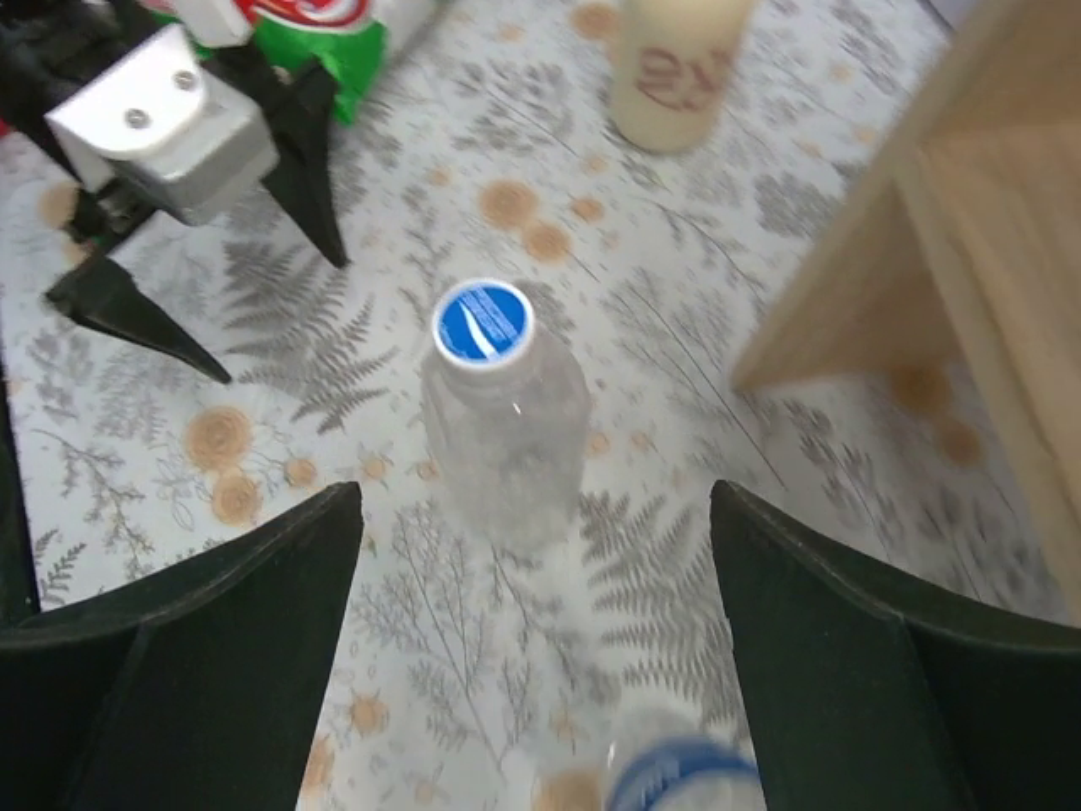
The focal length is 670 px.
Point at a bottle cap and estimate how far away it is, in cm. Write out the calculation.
Position in the image: (482, 321)
Edges: (433, 326), (534, 326)
Apparent size = 534 − 433 = 101 px
Actual size ≈ 2.8 cm
Distance = focal length × actual size / apparent size = 670 × 2.8 / 101 = 18.6 cm
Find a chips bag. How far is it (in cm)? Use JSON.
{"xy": [355, 34], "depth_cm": 42.1}
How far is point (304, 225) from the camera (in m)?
0.35
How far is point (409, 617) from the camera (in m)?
0.36
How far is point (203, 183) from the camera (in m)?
0.21
